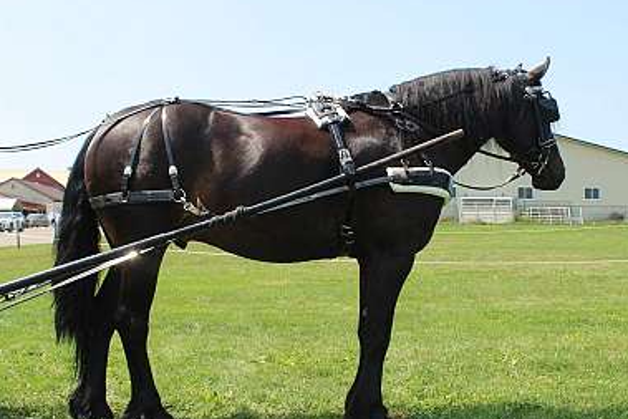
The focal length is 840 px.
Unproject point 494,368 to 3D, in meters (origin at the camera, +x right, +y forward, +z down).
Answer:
(1.70, 7.83, 1.49)

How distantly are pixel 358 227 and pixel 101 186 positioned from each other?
1.79m

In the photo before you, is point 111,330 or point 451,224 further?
point 451,224

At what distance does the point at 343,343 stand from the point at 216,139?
4314 mm

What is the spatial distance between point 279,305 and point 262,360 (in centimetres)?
520

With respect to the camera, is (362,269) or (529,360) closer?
(362,269)

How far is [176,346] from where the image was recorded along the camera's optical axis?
9.24 m

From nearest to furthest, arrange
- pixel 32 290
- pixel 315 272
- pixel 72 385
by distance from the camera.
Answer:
pixel 32 290, pixel 72 385, pixel 315 272

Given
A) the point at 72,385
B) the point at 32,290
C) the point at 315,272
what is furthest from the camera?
the point at 315,272

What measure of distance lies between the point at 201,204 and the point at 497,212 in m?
54.9

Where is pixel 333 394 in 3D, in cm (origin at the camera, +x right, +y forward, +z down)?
(16, 680, 152)

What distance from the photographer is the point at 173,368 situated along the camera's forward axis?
26.1ft

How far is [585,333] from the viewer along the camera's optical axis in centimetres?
993

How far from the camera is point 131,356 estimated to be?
579 cm

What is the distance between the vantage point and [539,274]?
756 inches

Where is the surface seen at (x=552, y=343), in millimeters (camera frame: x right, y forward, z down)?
(2632, 9214, 1481)

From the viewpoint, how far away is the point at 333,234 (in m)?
5.79

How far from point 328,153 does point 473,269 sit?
1564 centimetres

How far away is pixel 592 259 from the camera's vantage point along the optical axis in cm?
2462

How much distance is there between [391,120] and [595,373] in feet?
10.9

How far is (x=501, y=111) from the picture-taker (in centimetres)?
617

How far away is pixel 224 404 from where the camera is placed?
646 centimetres
